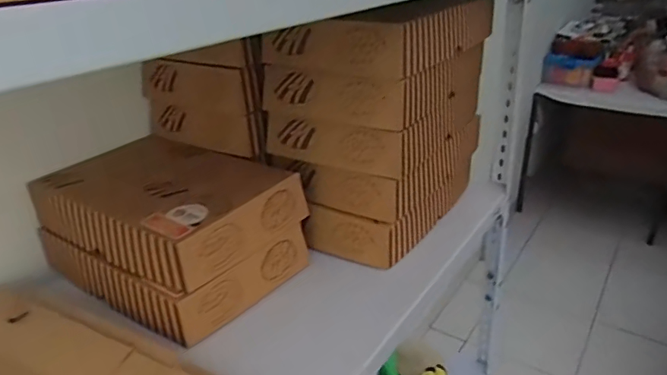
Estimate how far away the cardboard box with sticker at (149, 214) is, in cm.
61.5
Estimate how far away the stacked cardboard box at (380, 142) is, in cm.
71.3
